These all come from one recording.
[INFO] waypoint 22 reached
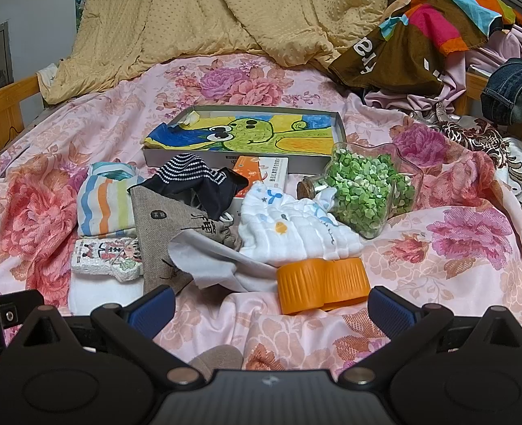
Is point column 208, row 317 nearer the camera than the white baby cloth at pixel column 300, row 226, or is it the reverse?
point column 208, row 317
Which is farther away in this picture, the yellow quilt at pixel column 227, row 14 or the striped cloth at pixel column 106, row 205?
yellow quilt
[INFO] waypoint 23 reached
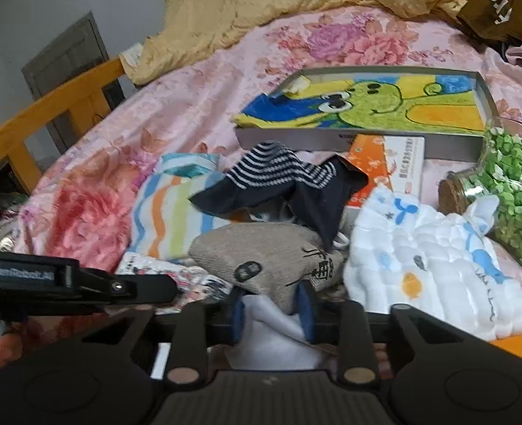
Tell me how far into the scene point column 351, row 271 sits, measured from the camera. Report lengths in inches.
6.8
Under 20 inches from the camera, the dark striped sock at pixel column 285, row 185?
yes
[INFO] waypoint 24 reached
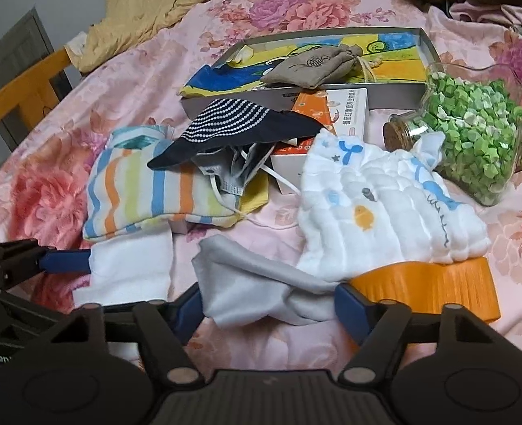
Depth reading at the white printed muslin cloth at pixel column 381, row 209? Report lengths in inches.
6.1
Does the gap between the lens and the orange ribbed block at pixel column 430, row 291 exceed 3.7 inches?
yes
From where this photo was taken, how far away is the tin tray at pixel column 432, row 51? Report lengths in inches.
13.0
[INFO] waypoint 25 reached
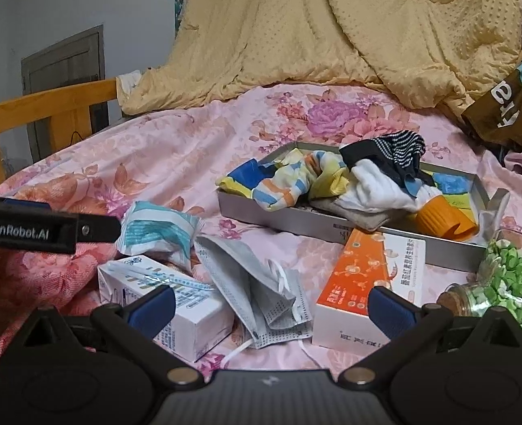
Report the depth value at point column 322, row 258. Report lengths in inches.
11.6
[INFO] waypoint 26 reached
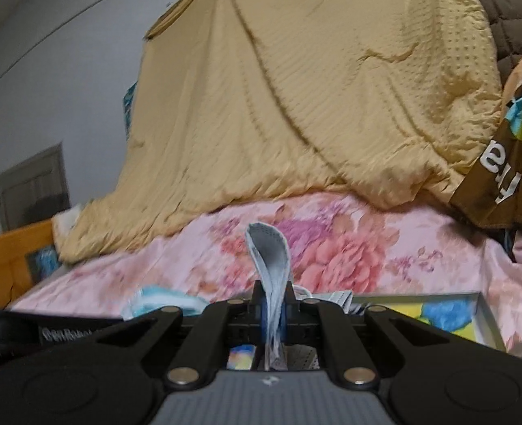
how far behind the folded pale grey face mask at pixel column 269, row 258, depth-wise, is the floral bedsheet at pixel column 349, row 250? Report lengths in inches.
14.1
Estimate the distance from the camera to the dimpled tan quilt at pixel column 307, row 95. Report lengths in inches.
29.7
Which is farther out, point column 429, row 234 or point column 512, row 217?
point column 429, row 234
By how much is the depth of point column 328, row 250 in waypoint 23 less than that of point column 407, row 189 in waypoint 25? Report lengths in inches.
3.1
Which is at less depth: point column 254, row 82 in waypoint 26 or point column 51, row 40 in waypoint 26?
point column 254, row 82 in waypoint 26
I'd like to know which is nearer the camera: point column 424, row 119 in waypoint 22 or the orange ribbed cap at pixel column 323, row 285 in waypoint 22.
orange ribbed cap at pixel column 323, row 285 in waypoint 22
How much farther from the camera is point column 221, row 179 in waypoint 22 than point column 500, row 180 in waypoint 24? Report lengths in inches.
6.8
